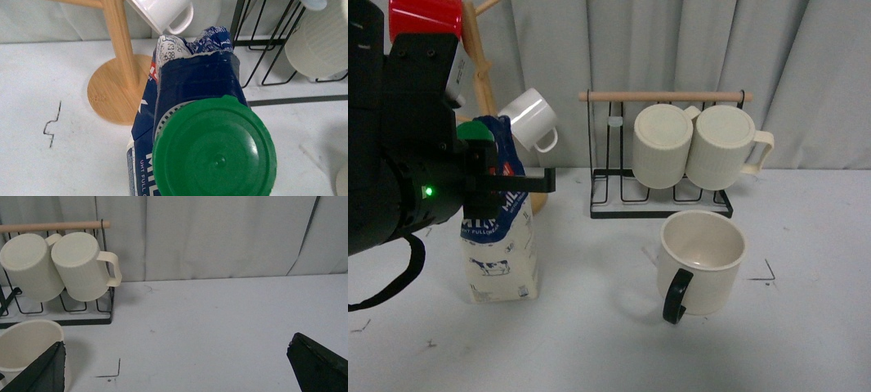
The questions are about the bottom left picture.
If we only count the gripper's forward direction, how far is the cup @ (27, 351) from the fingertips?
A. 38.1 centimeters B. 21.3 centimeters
B
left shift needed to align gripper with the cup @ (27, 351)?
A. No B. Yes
B
